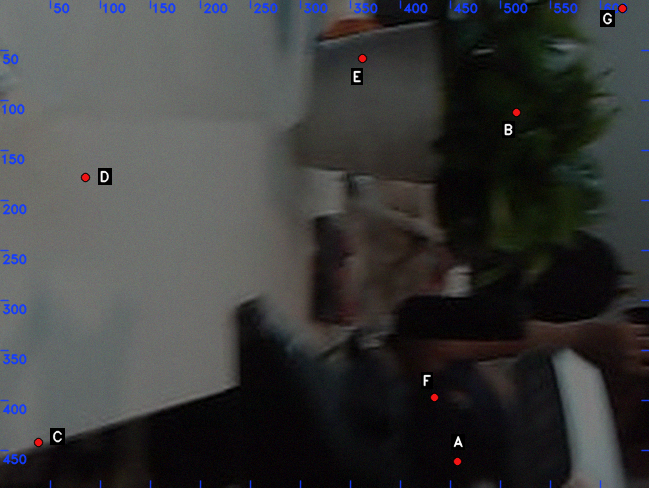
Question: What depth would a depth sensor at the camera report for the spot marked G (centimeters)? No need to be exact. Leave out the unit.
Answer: 346

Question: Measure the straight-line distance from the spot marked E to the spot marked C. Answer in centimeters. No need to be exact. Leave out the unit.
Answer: 63

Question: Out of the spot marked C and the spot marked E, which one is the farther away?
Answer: spot marked E

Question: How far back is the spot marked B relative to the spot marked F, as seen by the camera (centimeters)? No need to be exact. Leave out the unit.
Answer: 52

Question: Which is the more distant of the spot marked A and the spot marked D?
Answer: spot marked D

